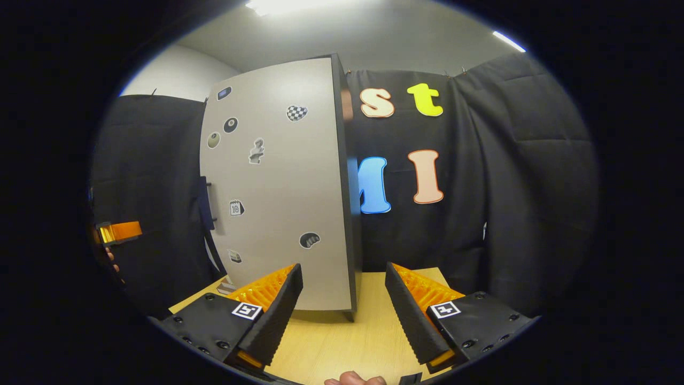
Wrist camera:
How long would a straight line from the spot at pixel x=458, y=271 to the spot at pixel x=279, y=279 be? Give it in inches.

41.0 inches

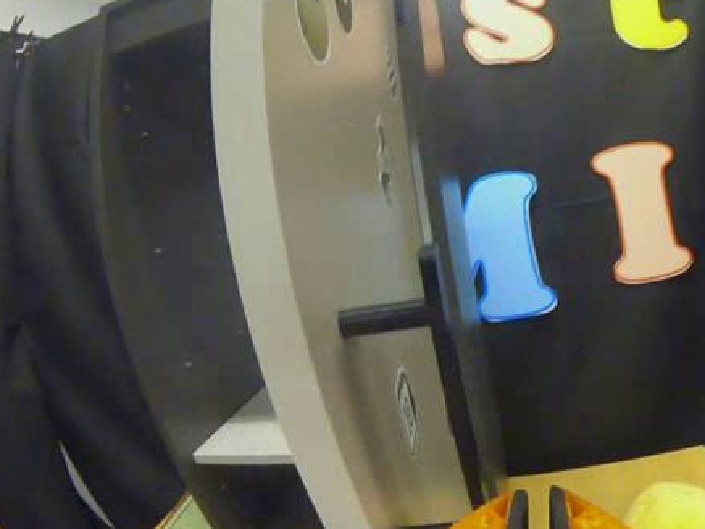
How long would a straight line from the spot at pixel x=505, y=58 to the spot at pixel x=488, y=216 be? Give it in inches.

14.7 inches

